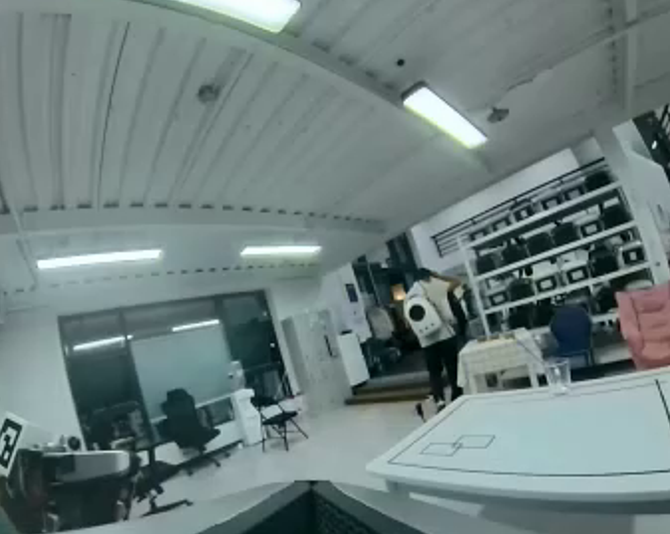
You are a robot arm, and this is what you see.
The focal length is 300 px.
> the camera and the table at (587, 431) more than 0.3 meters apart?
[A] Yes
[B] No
A
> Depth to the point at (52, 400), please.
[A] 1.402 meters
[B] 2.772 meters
B
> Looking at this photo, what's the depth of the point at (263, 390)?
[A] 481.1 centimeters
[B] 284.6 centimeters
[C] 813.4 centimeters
A
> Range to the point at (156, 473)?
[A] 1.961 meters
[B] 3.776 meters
A
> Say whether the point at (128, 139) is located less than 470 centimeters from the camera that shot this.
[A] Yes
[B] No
A
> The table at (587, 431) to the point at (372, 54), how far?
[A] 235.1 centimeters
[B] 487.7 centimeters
A
